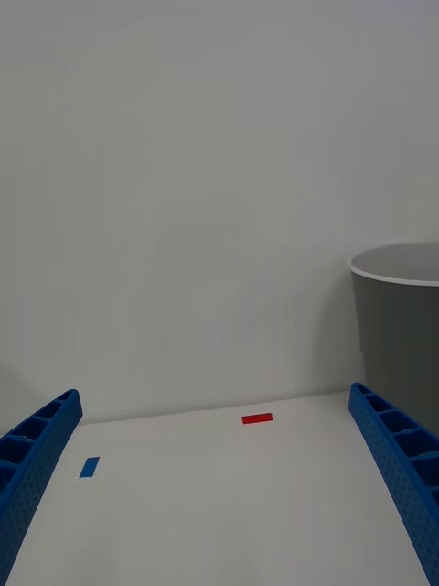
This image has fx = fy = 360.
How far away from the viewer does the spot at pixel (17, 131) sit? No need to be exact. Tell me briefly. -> Roughly 455mm from the viewpoint.
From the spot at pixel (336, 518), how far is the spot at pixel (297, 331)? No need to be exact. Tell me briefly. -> Best guess: 252mm.
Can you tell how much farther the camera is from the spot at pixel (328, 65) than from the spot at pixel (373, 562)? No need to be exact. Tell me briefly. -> 123mm.
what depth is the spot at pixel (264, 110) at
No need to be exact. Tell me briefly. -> Maybe 459mm.
